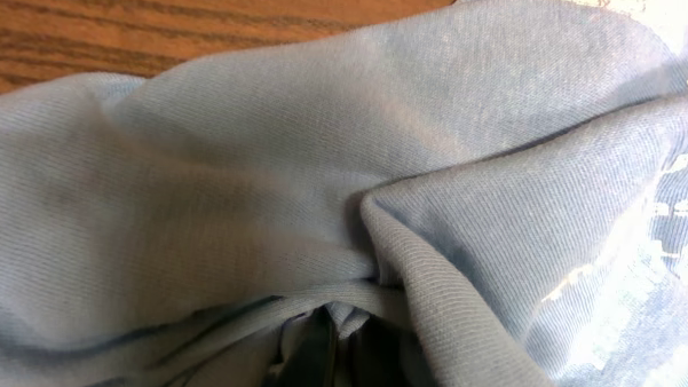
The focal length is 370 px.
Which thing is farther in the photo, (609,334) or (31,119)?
(609,334)

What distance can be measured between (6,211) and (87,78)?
35mm

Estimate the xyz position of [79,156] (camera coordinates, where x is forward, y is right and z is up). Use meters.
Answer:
(0.086, -0.062, 0.009)

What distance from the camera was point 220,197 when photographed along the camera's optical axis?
0.301 feet

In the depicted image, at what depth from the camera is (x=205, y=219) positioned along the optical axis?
0.297ft

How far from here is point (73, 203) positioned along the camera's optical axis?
0.09m

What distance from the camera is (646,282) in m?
0.11

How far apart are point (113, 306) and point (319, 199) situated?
54 millimetres

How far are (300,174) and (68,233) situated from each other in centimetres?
5.5

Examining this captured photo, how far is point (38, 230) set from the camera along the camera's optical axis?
0.08 meters

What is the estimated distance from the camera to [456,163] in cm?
9.9

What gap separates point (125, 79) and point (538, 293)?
0.384ft

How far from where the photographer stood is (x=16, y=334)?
0.08m

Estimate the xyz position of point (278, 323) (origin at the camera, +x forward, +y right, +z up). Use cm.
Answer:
(9.2, -1.6, -3.2)

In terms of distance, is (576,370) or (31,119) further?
(576,370)

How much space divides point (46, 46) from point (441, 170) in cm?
10.2

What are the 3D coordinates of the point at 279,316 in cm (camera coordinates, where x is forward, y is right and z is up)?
(9.1, -1.6, -3.0)

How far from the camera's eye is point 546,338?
0.10 metres

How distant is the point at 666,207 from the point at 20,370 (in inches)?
6.87

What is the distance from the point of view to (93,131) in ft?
0.29
